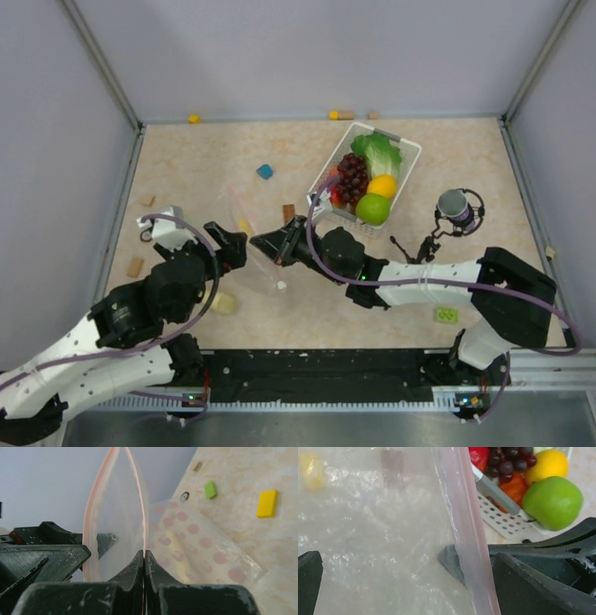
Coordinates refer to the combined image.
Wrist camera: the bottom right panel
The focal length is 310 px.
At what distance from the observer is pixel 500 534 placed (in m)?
0.556

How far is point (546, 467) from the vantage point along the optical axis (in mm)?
498

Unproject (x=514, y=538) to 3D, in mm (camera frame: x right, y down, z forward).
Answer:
(117, 13, 563)

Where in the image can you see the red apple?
(475, 451)

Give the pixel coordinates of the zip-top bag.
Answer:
(347, 493)

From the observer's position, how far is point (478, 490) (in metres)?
0.474

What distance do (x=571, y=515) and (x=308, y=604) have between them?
1.344 feet

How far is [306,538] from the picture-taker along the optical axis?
0.352 m

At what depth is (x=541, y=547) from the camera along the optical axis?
217 millimetres

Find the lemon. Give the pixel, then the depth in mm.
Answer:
(549, 464), 499 mm

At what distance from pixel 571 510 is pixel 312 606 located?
1.325 ft

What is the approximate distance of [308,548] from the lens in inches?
13.81

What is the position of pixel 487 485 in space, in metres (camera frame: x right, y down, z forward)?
(0.056, -0.065, 0.449)

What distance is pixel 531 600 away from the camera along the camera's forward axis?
0.344 feet

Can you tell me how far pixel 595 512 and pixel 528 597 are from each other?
0.729m

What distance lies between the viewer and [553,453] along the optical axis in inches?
20.04
